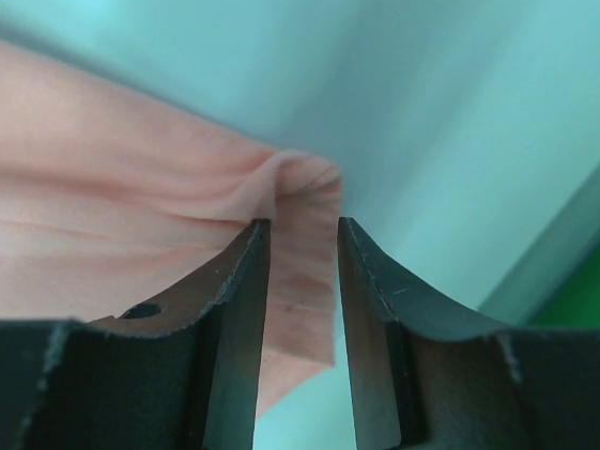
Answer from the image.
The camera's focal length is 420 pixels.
<question>The spot at 48,250 — depth?
1. 21.9 inches 2. 5.3 inches 3. 10.8 inches 4. 44.3 inches</question>
<answer>2. 5.3 inches</answer>
<question>For this image, determine the depth of the spot at 495,96.
1. 3.3 inches 2. 5.7 inches</question>
<answer>2. 5.7 inches</answer>
<question>Give me the range from the camera to the spot at 217,352.
1. 2.9 inches 2. 5.6 inches 3. 1.5 inches</question>
<answer>1. 2.9 inches</answer>
<question>The spot at 208,220: more than 3 inches from the lens or not?
1. No 2. Yes</question>
<answer>2. Yes</answer>
<question>What's the distance between the spot at 535,89 and the spot at 217,352?
1. 11.9 inches 2. 25.9 inches 3. 5.5 inches 4. 56.2 inches</question>
<answer>3. 5.5 inches</answer>
